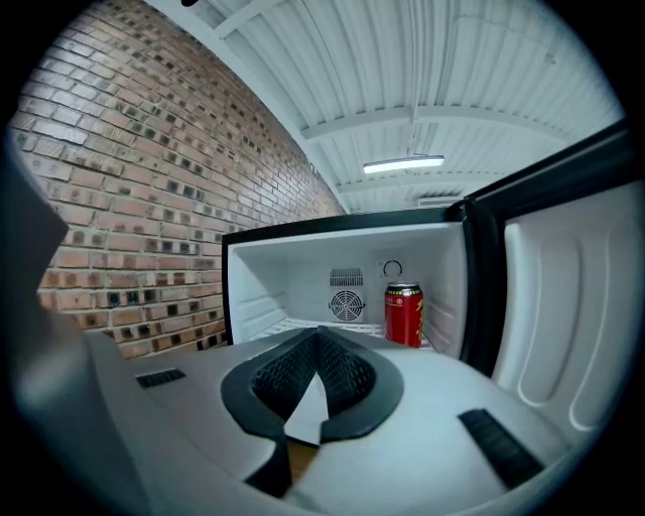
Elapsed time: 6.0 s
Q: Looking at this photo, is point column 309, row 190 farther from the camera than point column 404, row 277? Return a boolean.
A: true
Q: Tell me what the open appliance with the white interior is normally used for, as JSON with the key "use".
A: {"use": "keeping food and drinks cold"}
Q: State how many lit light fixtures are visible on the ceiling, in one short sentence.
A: There is one lit light fixture on the ceiling.
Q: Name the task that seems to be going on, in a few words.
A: Handling a can at a mini fridge
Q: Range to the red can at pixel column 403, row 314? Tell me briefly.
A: Roughly 21.3 centimetres.
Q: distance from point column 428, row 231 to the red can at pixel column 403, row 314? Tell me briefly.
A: About 13.1 centimetres.
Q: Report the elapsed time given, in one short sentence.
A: The elapsed time is 6.0 s.
